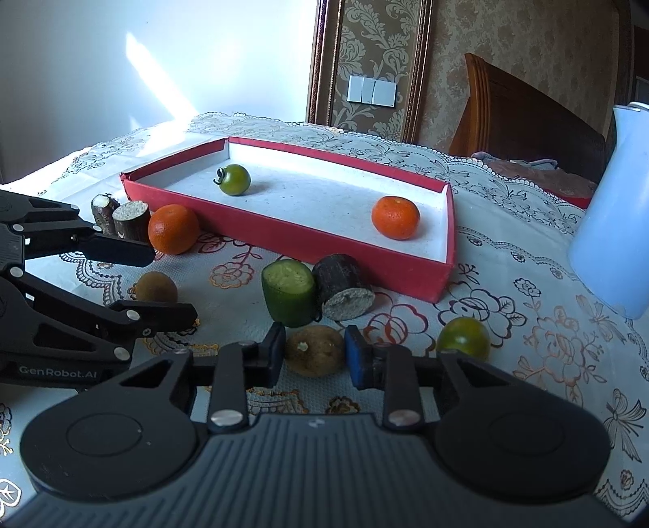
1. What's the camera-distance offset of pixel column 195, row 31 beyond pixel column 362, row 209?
373 millimeters
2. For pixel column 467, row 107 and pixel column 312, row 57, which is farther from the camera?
pixel column 467, row 107
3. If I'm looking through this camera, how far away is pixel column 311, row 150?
376 millimeters
